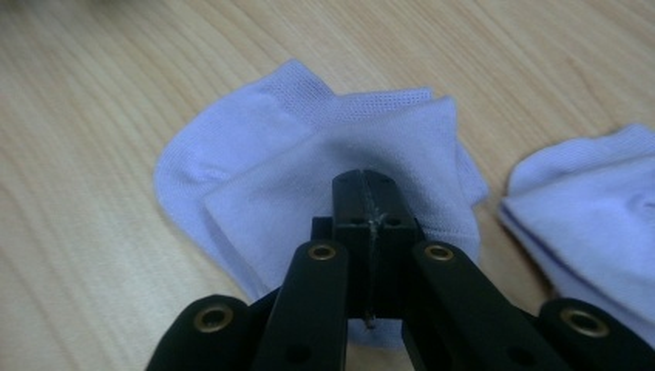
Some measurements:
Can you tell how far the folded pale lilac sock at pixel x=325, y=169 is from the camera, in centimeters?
I'd estimate 10cm.
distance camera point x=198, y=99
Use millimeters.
It's 131mm away.
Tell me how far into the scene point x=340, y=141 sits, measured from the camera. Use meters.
Depth: 0.10m.
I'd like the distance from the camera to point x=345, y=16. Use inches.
Roughly 6in.
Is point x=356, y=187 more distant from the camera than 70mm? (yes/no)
Yes
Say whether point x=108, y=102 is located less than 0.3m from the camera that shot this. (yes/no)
Yes
